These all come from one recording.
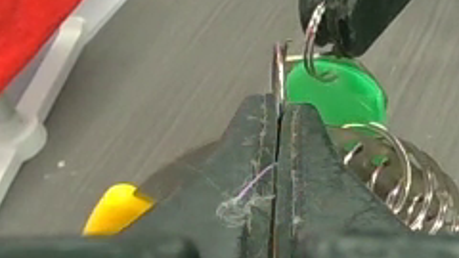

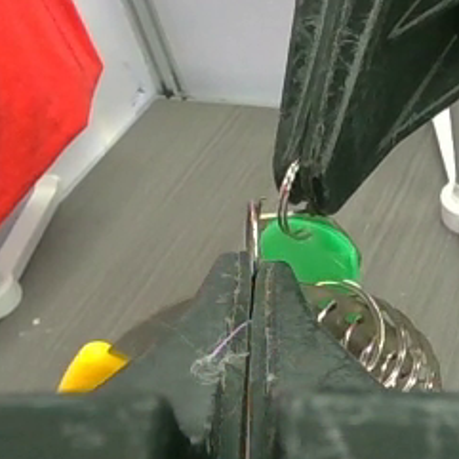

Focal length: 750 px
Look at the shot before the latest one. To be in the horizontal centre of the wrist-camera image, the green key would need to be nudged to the left.
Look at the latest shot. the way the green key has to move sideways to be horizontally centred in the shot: left.
